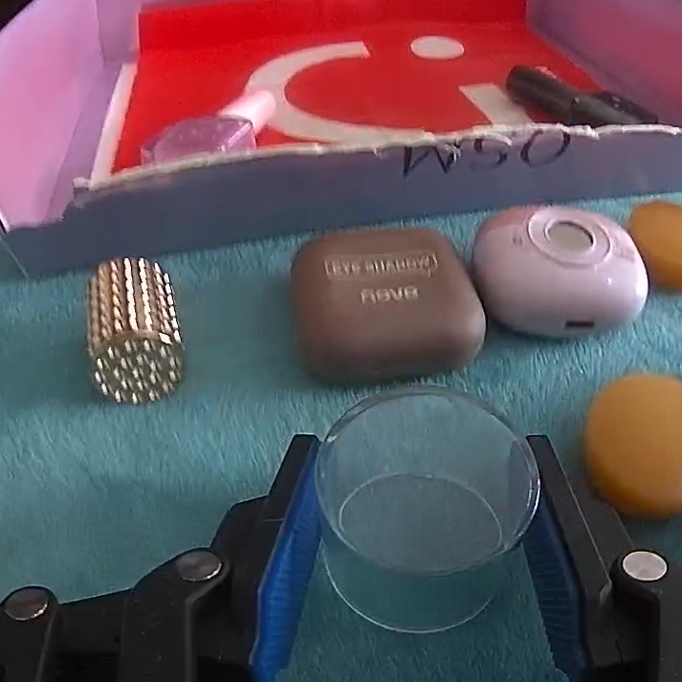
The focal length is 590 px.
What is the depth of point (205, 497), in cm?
12.1
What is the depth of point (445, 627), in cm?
10.3
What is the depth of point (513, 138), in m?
0.175
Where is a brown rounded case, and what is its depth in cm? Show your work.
Pixel: (386, 302)
Edges: (295, 314), (476, 295)
Apparent size = √((476 - 295)² + (314 - 295)²) = 182 px
Real size ≈ 4.7 cm
Depth = focal length · real size / apparent size = 590 · 4.7 / 182 = 15.2 cm
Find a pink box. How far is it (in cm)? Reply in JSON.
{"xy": [31, 113], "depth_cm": 18.1}
